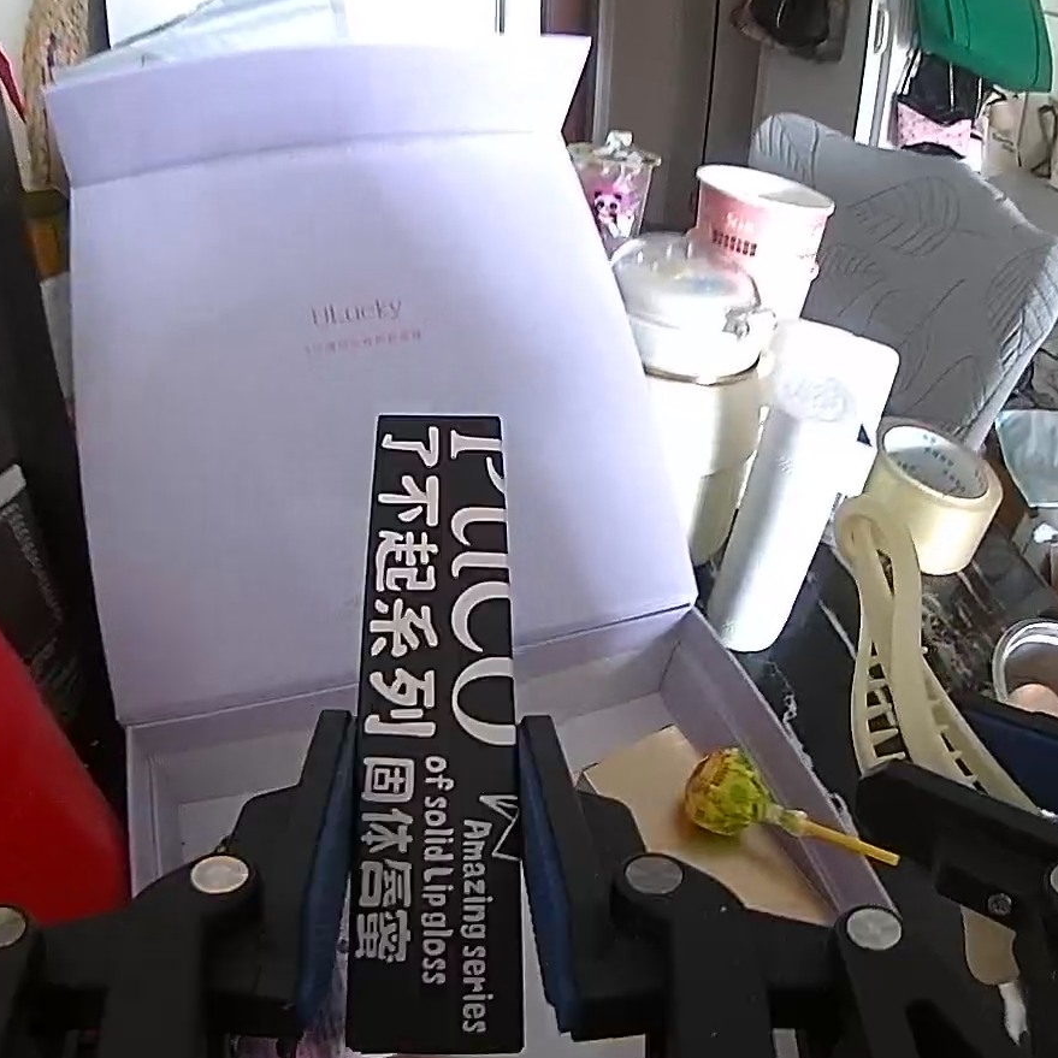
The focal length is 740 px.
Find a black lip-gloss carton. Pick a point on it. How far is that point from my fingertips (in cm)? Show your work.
Where the fingertips would meet: at (426, 735), depth ≈ 13.1 cm
Black lip-gloss carton: at (441, 691), depth ≈ 11.5 cm
Forward = object depth − fingertip depth = 11.5 − 13.1 = -1.6 cm
Right of the fingertips ≈ 0.2 cm
Down from the fingertips ≈ -1.1 cm
Distance = √(forward² + right² + down²) = √((-1.6)² + 0.2² + (-1.1)²) = 2.0 cm
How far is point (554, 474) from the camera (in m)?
0.273
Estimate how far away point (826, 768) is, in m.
0.282
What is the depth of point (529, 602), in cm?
26.5
